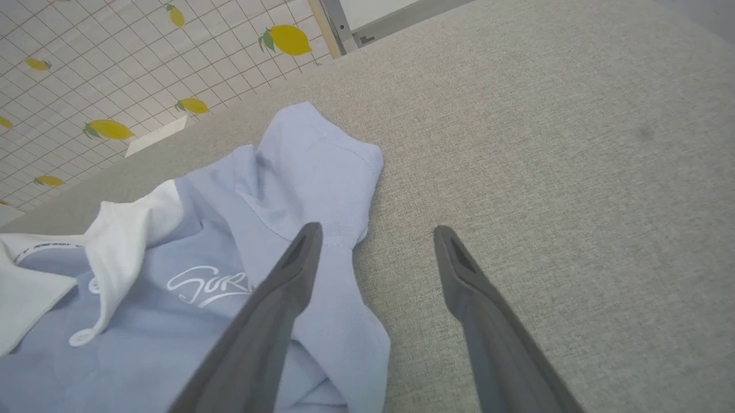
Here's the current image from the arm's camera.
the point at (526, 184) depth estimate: 6.7 in
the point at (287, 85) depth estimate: 12.4 in
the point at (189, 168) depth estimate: 10.7 in
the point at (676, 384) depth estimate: 4.4 in
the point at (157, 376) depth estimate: 6.0 in
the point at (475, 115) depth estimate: 8.1 in
